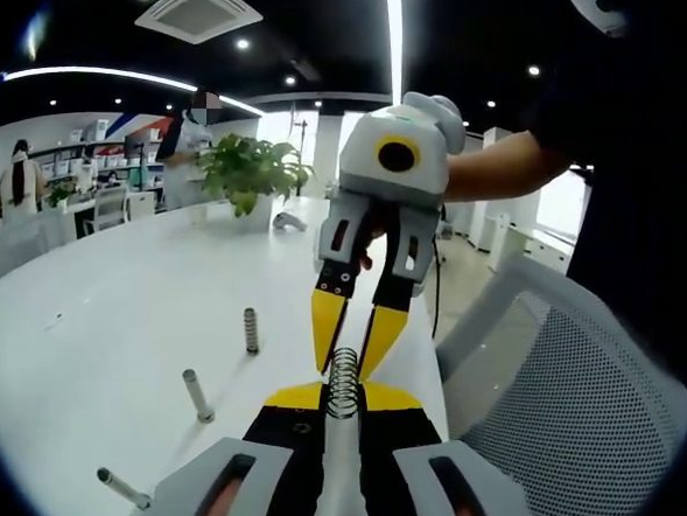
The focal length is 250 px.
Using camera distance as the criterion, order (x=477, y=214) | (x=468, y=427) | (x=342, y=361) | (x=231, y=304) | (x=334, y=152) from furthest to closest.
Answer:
(x=334, y=152) > (x=477, y=214) > (x=231, y=304) > (x=468, y=427) > (x=342, y=361)

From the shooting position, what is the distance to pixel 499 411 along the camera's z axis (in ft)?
0.579

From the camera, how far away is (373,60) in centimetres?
301.3

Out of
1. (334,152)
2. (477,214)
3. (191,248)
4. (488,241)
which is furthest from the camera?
(334,152)

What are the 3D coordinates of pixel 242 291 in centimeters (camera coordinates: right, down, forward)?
(-17.4, 5.6, 39.4)

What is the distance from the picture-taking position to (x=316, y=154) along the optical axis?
5.189m

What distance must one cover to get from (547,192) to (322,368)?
5013mm

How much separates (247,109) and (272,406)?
5929mm

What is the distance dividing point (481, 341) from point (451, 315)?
1986 millimetres

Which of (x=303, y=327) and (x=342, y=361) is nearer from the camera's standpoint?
(x=342, y=361)

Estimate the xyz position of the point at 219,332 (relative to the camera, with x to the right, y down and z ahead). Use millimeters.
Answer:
(-162, 95, 283)

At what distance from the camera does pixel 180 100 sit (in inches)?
145.84

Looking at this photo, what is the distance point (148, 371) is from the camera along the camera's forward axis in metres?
0.186

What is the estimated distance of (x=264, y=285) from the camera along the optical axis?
1.402 ft

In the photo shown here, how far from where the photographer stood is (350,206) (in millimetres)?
180

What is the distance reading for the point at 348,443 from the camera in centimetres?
16.3

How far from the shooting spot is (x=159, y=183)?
370.2 cm

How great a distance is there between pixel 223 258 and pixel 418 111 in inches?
20.31

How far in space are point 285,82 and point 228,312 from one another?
5.234 m

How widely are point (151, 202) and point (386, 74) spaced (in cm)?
416.3

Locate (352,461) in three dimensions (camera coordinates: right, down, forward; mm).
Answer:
(7, 160, 146)

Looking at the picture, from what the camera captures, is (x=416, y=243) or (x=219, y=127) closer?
(x=416, y=243)

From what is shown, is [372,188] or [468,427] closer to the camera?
[372,188]
